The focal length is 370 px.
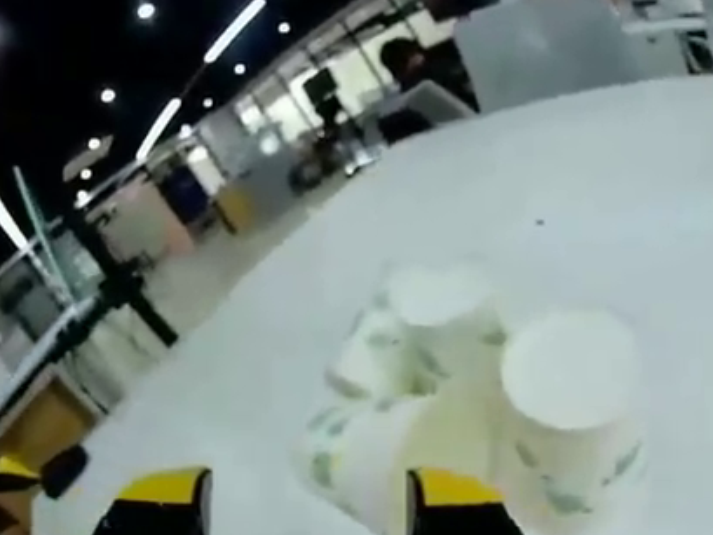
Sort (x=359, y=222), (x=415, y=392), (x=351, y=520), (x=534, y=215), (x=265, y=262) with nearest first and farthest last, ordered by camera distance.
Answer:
(x=351, y=520) < (x=415, y=392) < (x=534, y=215) < (x=359, y=222) < (x=265, y=262)

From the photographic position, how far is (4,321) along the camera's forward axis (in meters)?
3.524

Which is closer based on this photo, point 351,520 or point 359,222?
point 351,520

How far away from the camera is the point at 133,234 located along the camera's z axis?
4732 millimetres

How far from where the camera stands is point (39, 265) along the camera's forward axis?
395.3 cm

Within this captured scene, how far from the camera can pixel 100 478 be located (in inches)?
11.81

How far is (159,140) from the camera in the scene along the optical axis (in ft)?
15.662

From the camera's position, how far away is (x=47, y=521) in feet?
0.836

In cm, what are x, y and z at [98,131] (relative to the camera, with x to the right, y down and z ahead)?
(-342.1, -201.1, 394.3)

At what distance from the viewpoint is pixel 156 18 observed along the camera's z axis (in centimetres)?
275.4

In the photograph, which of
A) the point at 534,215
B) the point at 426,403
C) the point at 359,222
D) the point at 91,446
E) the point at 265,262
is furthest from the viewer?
the point at 265,262

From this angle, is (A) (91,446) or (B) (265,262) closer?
(A) (91,446)

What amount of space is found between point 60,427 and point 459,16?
358.9cm

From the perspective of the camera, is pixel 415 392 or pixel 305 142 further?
pixel 305 142

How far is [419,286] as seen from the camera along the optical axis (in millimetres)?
176

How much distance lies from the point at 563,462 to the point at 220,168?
577.7 centimetres

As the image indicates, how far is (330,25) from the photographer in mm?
4699

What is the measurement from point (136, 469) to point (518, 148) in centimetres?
67.1

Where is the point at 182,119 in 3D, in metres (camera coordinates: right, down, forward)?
(-2.550, -2.345, 4.886)

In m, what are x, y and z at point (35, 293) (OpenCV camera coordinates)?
(-4.650, 0.238, 3.915)

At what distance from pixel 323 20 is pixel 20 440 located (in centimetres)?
595.4

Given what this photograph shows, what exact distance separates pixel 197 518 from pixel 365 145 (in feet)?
17.442

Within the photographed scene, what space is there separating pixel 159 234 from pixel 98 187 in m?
1.262
